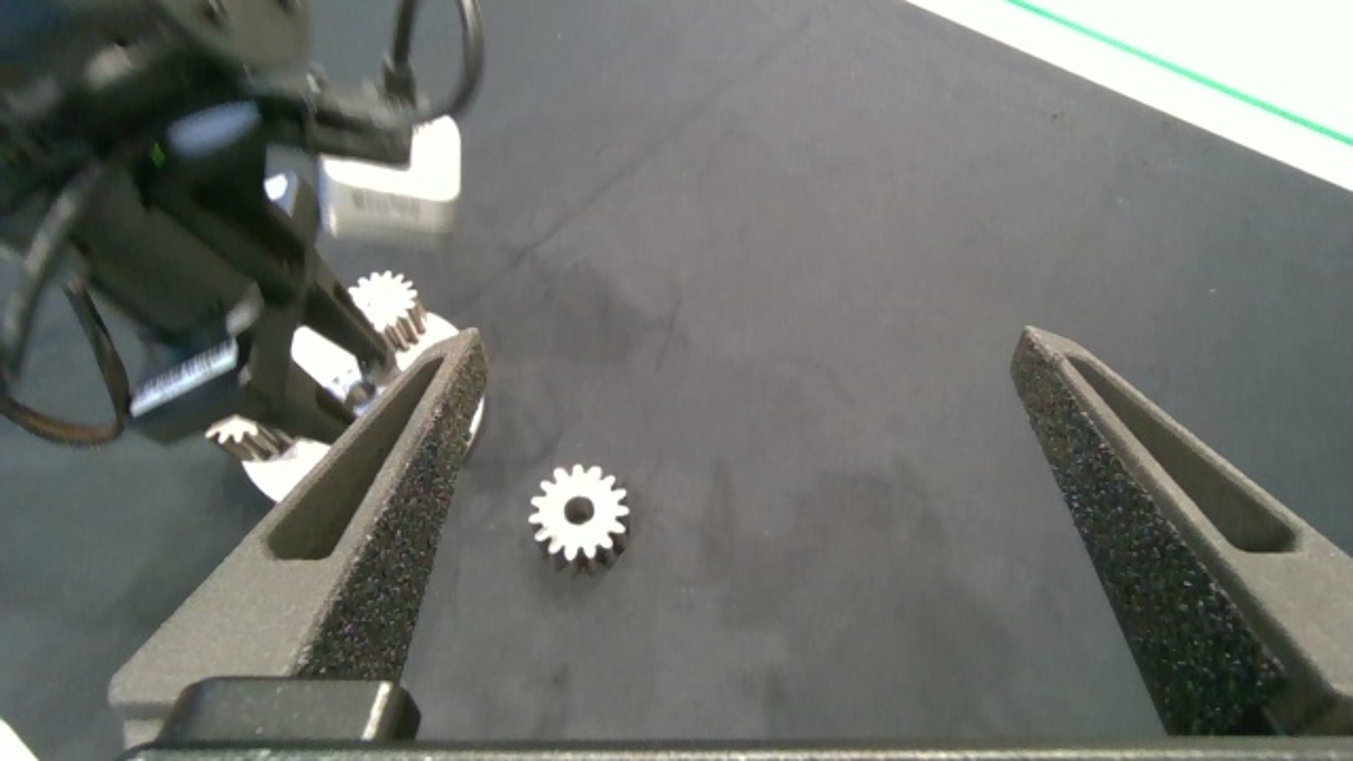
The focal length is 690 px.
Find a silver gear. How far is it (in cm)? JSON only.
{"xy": [580, 518], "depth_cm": 36.7}
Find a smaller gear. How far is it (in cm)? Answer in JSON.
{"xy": [256, 442], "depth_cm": 36.8}
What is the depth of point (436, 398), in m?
0.105
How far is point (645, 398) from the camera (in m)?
0.419
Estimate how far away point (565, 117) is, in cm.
54.4
